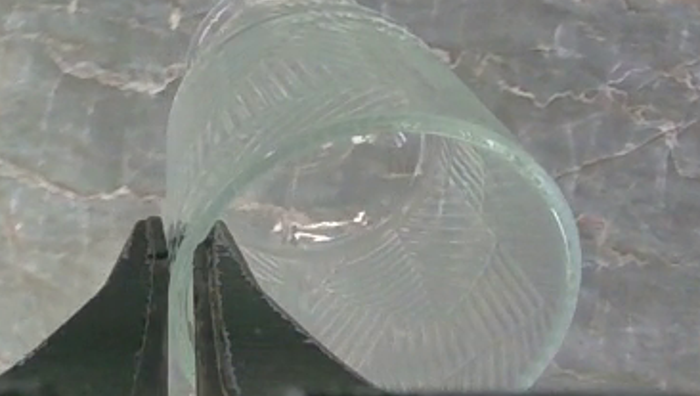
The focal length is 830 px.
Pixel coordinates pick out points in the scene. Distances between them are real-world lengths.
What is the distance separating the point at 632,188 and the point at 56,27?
203 mm

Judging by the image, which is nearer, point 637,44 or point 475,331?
point 475,331

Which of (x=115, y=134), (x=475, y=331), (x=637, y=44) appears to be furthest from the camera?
(x=637, y=44)

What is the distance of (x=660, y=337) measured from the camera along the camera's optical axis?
1.071 ft

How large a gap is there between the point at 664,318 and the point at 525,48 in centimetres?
11.4

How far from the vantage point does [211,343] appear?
8.9cm

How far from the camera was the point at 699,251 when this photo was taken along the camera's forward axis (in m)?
0.320

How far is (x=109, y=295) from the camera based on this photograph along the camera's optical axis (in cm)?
10.2

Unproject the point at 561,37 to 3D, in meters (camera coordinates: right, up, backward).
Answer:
(0.068, 0.053, -0.286)

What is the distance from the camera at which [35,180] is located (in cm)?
25.8

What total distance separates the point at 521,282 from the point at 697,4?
17.3 centimetres

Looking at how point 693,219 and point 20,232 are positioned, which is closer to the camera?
point 20,232

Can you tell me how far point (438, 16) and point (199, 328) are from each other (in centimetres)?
19.9

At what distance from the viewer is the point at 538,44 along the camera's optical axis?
0.935 feet

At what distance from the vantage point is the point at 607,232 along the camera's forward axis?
0.310 meters

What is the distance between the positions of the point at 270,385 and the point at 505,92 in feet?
0.731

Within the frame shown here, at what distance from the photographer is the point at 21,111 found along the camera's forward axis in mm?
251

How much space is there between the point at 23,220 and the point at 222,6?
9.6 cm

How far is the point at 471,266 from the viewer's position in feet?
0.573

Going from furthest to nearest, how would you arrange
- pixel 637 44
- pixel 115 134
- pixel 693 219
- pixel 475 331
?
pixel 693 219, pixel 637 44, pixel 115 134, pixel 475 331

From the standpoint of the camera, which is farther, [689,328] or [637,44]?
[689,328]

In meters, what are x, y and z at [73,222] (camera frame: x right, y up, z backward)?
(-0.092, -0.009, -0.264)

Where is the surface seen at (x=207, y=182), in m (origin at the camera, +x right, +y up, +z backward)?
(-0.023, 0.002, -0.133)
